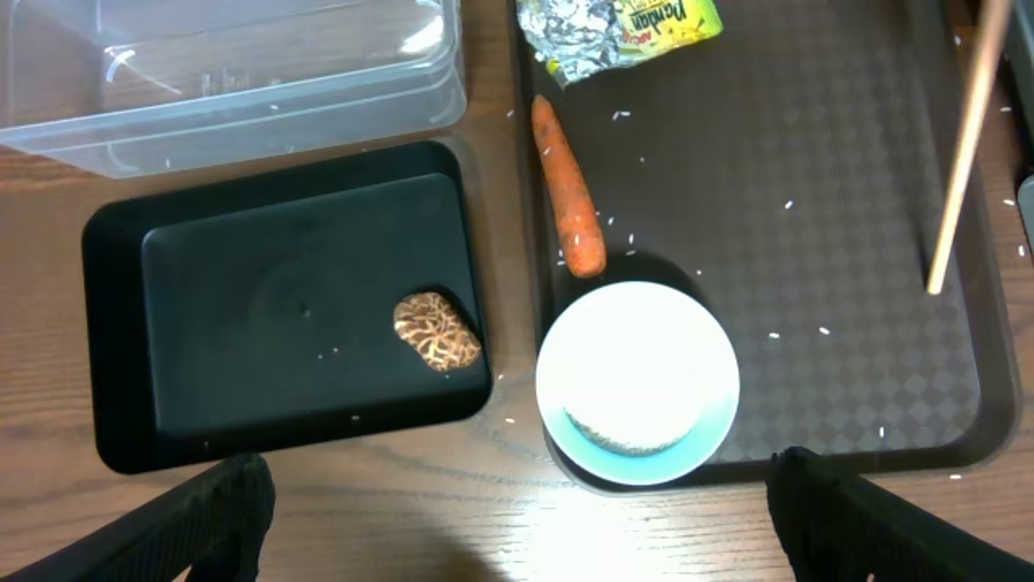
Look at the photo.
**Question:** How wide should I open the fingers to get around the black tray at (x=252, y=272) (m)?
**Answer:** 0.267

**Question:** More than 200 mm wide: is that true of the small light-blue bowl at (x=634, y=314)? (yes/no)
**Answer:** No

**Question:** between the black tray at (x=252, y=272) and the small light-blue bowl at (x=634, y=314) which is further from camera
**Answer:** black tray

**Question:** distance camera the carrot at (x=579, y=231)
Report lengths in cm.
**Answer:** 34.5

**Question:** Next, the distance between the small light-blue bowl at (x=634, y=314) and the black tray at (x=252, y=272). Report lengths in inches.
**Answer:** 10.9

